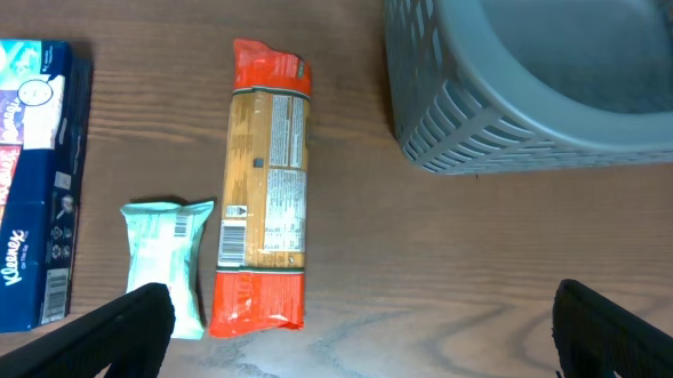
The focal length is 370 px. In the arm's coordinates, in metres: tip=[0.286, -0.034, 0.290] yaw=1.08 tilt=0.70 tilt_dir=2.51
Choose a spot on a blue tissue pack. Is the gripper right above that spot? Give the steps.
Blue tissue pack: pixel (33, 74)
Going straight down, the gripper lands at: (310, 272)
Gap right in the picture ≈ -0.265 m
Gap up in the picture ≈ 0.176 m
Picture right, in the arm's axes = (cos(yaw), sin(yaw)) = (cos(1.08), sin(1.08)) = (0.471, 0.882)
Picture up, in the arm's axes = (-sin(yaw), cos(yaw)) = (-0.882, 0.471)
Move = gap right × picture right + gap up × picture up = -0.265 × (0.471, 0.882) + 0.176 × (-0.882, 0.471) = (-0.280, -0.151) m
Goal = tip + move = (0.286, -0.034) + (-0.280, -0.151) = (0.006, -0.185) m
Length of the move = √((-0.280)² + (-0.151)²) = 0.318 m
Lined up (within 0.02 m)? 0.318 ≥ 0.02, so no
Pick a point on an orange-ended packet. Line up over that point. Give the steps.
Orange-ended packet: pixel (259, 275)
Going straight down, the gripper lands at: (310, 272)
Gap right in the picture ≈ -0.049 m
Gap up in the picture ≈ -0.002 m
Picture right, in the arm's axes = (cos(yaw), sin(yaw)) = (cos(1.08), sin(1.08)) = (0.471, 0.882)
Picture up, in the arm's axes = (-sin(yaw), cos(yaw)) = (-0.882, 0.471)
Move = gap right × picture right + gap up × picture up = -0.049 × (0.471, 0.882) + (-0.002) × (-0.882, 0.471) = (-0.021, -0.044) m
Goal = tip + move = (0.286, -0.034) + (-0.021, -0.044) = (0.265, -0.078) m
Length of the move = √((-0.021)² + (-0.044)²) = 0.049 m
Already lined up (within 0.02 m)? 0.049 ≥ 0.02, so no
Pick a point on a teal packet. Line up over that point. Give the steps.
Teal packet: pixel (166, 224)
Going straight down, the gripper lands at: (310, 272)
Gap right in the picture ≈ -0.138 m
Gap up in the picture ≈ 0.043 m
Picture right, in the arm's axes = (cos(yaw), sin(yaw)) = (cos(1.08), sin(1.08)) = (0.471, 0.882)
Picture up, in the arm's axes = (-sin(yaw), cos(yaw)) = (-0.882, 0.471)
Move = gap right × picture right + gap up × picture up = -0.138 × (0.471, 0.882) + 0.043 × (-0.882, 0.471) = (-0.103, -0.101) m
Goal = tip + move = (0.286, -0.034) + (-0.103, -0.101) = (0.183, -0.135) m
Length of the move = √((-0.103)² + (-0.101)²) = 0.144 m
Already lined up (within 0.02 m)? 0.144 ≥ 0.02, so no
